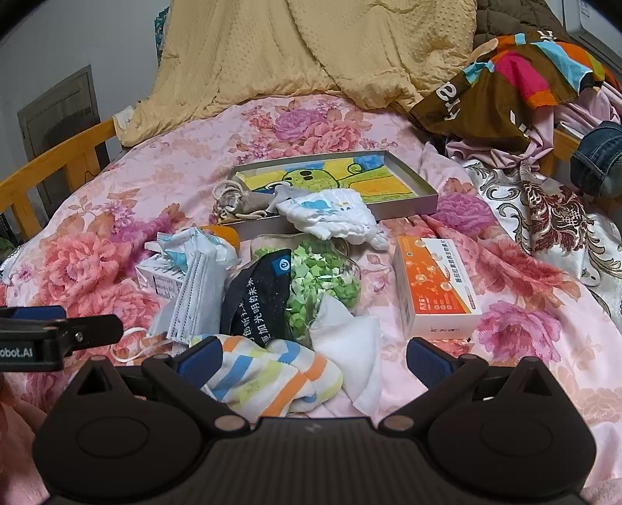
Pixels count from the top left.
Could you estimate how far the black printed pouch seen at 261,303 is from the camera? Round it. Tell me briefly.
Around 25 cm.
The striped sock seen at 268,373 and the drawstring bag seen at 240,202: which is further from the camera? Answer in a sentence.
The drawstring bag is more distant.
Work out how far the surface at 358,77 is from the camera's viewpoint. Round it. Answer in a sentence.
I'd say 66 cm.
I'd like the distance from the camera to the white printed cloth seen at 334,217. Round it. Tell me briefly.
Approximately 34 cm.
